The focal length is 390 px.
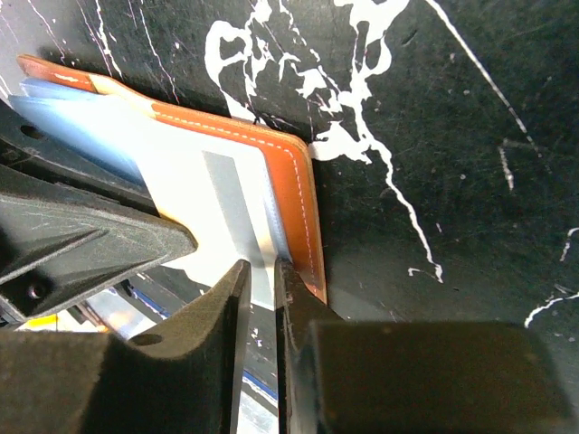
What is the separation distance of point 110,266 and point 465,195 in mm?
143

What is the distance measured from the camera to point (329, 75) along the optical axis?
88mm

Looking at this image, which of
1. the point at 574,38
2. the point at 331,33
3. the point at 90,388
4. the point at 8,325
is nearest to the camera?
the point at 90,388

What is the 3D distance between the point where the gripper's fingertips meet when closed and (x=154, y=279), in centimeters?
19.7

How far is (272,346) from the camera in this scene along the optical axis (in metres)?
0.235

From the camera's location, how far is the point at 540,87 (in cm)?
6.5

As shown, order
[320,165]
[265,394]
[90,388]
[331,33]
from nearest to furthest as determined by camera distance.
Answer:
[90,388] → [331,33] → [320,165] → [265,394]

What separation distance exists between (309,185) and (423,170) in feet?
0.106

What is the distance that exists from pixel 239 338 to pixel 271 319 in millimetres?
101

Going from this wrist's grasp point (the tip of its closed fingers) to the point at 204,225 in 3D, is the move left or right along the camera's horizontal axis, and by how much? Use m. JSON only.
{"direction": "left", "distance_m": 0.022}

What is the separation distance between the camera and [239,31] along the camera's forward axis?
96 mm

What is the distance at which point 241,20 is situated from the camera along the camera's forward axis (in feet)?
0.306

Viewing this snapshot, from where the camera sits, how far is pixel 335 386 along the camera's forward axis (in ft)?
0.103

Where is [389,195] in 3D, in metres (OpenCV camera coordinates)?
(0.025, -0.005, 0.100)

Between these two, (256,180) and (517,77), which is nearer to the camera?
(517,77)

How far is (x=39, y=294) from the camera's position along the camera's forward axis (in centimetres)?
16.6

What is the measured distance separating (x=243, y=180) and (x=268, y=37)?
0.044 metres

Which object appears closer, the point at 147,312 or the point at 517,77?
the point at 517,77

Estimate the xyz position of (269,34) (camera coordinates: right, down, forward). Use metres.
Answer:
(-0.005, -0.042, 0.091)

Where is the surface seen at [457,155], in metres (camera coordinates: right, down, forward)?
(0.035, -0.013, 0.082)

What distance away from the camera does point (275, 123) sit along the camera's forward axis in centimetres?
10.9

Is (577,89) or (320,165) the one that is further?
(320,165)

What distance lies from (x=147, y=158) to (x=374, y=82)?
0.091 m

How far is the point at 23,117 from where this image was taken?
16.1 cm

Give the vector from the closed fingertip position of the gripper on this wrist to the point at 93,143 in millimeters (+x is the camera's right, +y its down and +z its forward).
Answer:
(-67, -49, 6)

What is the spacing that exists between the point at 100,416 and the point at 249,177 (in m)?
0.091

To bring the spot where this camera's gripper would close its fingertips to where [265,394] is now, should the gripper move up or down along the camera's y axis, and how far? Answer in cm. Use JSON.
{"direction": "down", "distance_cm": 12.7}
